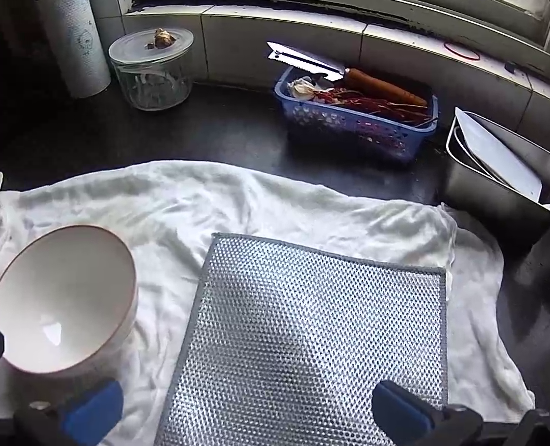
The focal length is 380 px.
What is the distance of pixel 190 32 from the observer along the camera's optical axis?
1.445 ft

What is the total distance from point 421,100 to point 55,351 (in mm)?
425

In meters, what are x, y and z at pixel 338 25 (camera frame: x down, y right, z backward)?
(-0.235, 0.076, -0.409)

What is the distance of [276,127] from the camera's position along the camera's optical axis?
1.432ft

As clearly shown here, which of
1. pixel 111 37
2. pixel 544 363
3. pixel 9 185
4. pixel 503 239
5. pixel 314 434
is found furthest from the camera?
pixel 111 37

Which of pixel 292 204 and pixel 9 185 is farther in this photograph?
pixel 9 185

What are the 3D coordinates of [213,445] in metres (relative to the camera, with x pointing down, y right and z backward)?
(0.142, -0.038, -0.217)

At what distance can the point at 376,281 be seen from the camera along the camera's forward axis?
0.983ft

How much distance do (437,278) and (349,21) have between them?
0.318 metres

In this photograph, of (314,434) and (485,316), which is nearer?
(314,434)

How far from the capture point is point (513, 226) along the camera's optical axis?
323 mm

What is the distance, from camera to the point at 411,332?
268 millimetres

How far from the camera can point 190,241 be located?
1.034ft

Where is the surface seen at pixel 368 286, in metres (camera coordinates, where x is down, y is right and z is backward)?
(0.048, 0.074, -0.298)

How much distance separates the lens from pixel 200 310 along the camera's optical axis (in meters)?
0.282

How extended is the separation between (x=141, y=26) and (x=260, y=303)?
0.435m

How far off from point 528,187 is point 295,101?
24.7 centimetres

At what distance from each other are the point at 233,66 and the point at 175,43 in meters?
0.091

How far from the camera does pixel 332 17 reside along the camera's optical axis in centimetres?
42.7

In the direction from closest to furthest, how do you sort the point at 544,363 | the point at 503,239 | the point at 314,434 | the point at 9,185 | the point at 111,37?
the point at 314,434, the point at 544,363, the point at 503,239, the point at 9,185, the point at 111,37

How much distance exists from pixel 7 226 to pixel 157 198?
16.8 cm

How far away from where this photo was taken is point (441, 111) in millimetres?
418

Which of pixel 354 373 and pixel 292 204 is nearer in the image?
pixel 354 373
